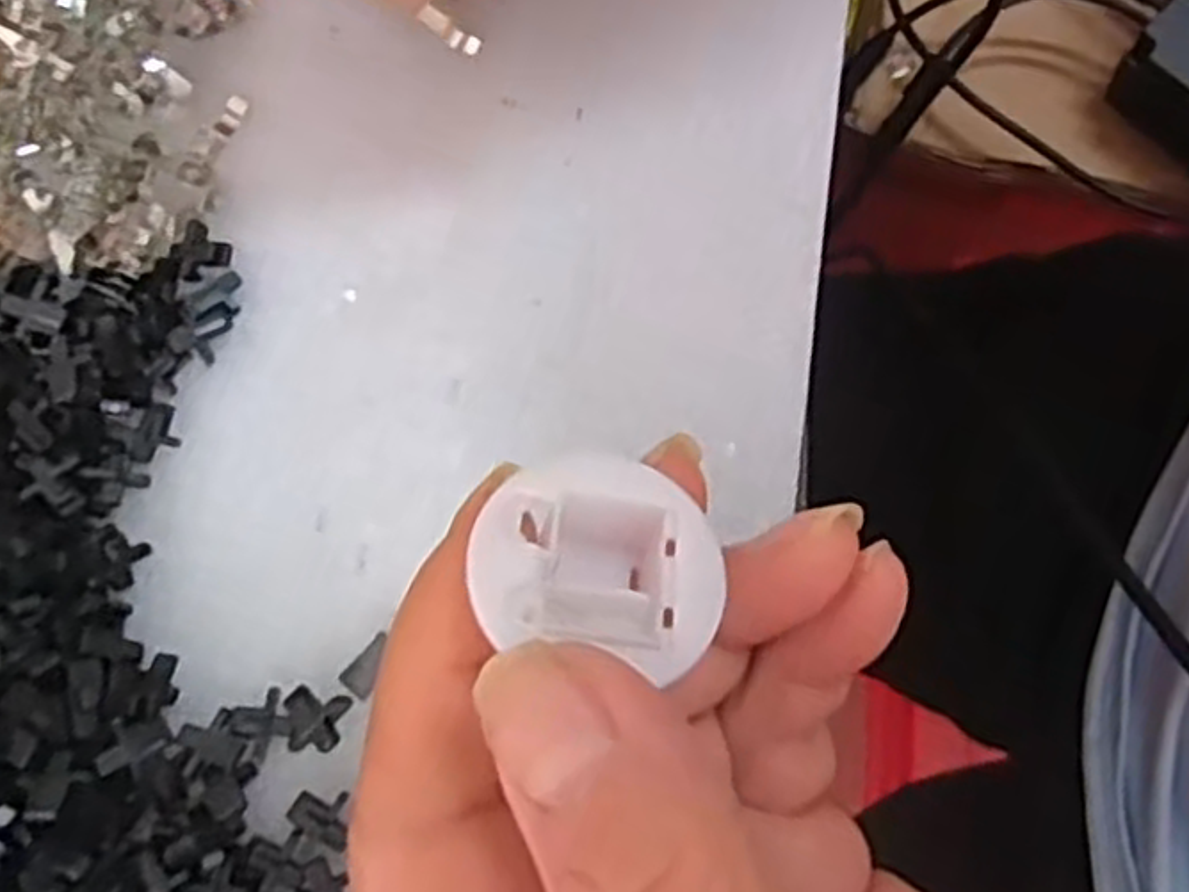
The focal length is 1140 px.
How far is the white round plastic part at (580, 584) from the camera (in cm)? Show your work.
Edges: (465, 571), (726, 571)
Physical size ≈ 3.5 cm
Size in the image = 726 − 465 = 261 px
Depth = focal length × physical size / size in the image = 1140 × 3.5 / 261 = 15.3 cm
